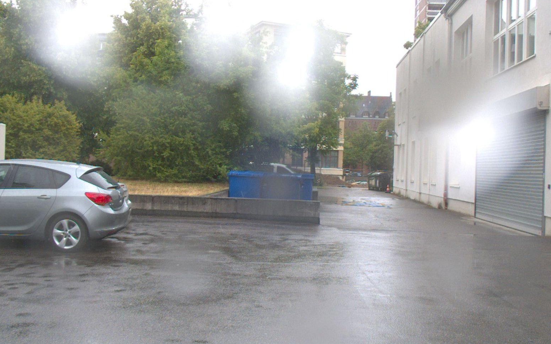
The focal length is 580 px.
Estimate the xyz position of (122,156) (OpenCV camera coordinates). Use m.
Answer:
(-6.35, -0.61, 23.88)

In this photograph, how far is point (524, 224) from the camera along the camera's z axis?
54.8 ft

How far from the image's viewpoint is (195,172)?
23858 mm

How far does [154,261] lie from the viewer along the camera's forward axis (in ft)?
30.1

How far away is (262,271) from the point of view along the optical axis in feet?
29.5

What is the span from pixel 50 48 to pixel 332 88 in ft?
84.4

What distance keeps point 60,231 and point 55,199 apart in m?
0.54

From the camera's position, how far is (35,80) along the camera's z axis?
3547cm

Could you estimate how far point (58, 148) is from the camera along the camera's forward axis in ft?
78.8

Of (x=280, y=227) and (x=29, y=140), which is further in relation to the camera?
(x=29, y=140)

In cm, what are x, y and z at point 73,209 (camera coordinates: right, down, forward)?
(-340, 60, 965)

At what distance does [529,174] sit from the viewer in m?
16.5

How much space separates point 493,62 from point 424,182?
10846 millimetres

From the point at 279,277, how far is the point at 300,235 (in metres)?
4.53

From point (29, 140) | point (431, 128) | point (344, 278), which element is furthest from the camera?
point (431, 128)

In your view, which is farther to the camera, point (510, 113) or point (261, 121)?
point (261, 121)

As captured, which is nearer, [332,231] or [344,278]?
[344,278]

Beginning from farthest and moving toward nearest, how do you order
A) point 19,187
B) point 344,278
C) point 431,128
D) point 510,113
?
point 431,128 → point 510,113 → point 19,187 → point 344,278

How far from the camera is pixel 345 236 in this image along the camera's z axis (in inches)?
519

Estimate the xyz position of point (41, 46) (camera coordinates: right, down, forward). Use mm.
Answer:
(-15186, -7795, 37128)

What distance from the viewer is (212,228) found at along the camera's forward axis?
542 inches

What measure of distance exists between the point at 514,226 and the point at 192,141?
40.5 ft

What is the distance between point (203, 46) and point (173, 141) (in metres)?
3.85
